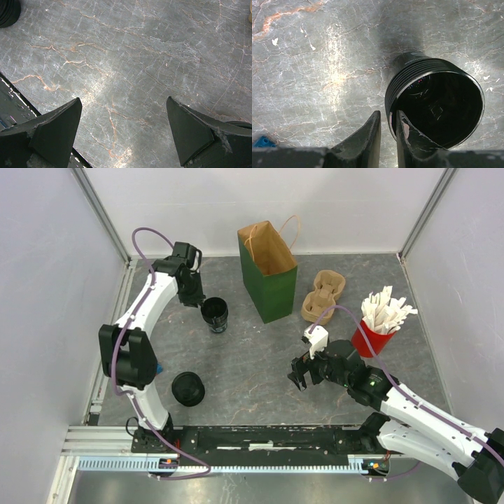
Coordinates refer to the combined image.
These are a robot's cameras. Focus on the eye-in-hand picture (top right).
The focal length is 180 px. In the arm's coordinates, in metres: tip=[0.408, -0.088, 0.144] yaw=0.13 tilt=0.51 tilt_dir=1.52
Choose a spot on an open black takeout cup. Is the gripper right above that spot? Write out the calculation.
Open black takeout cup: pixel (434, 97)
Where the gripper would land: (379, 71)
Gap right in the image ≈ 0.065 m
Gap up in the image ≈ -0.019 m
Image right, in the arm's axes = (cos(yaw), sin(yaw)) = (cos(0.13), sin(0.13)) = (0.992, 0.130)
Image up, in the arm's axes = (-sin(yaw), cos(yaw)) = (-0.130, 0.992)
Move = gap right × image right + gap up × image up = 0.065 × (0.992, 0.130) + (-0.019) × (-0.130, 0.992) = (0.067, -0.010) m
New position = tip + move = (0.408, -0.088) + (0.067, -0.010) = (0.475, -0.098) m
Distance to move = √(0.067² + (-0.010)²) = 0.068 m
Lined up (within 0.02 m)? 0.068 ≥ 0.02, so no
